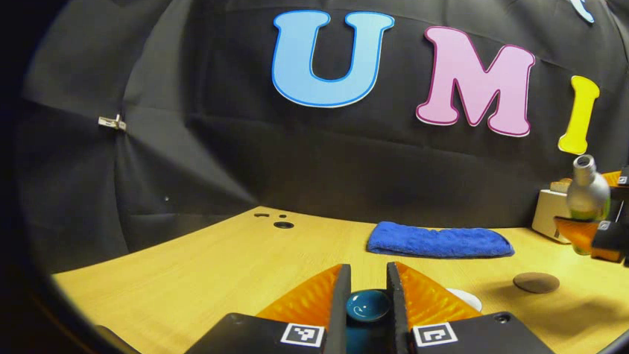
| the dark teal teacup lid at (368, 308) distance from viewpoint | 10.3 centimetres |
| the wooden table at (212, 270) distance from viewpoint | 32.9 centimetres |
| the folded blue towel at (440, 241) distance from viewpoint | 47.9 centimetres |
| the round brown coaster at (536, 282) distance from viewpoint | 23.8 centimetres |
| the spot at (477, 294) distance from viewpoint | 26.7 centimetres |
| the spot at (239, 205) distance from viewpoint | 75.8 centimetres |
